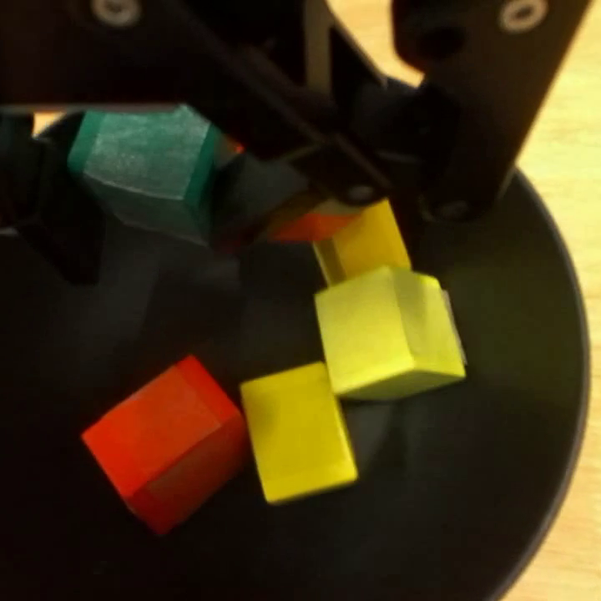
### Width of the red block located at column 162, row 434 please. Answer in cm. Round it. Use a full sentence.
Side to side, the width of the red block located at column 162, row 434 is about 4 centimetres.

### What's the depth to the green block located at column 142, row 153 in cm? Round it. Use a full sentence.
In camera coordinates, the green block located at column 142, row 153 has a depth of 15 centimetres.

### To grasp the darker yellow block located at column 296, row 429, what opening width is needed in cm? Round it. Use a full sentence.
The physical width of the darker yellow block located at column 296, row 429 comes out to 3 centimetres.

